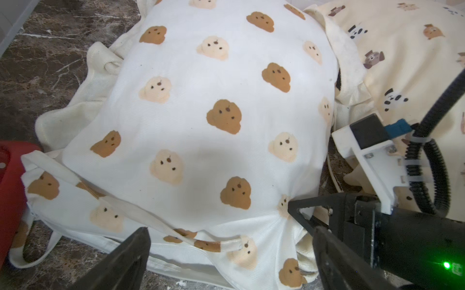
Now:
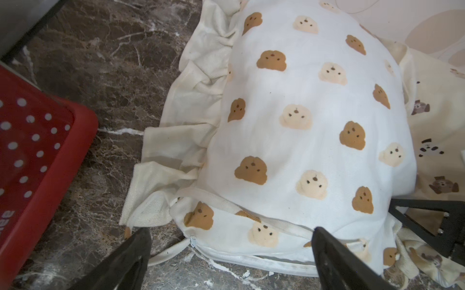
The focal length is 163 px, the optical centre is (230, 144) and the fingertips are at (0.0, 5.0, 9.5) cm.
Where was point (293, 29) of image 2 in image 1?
[188, 5]
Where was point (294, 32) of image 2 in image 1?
[187, 8]
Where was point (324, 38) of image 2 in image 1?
[220, 13]
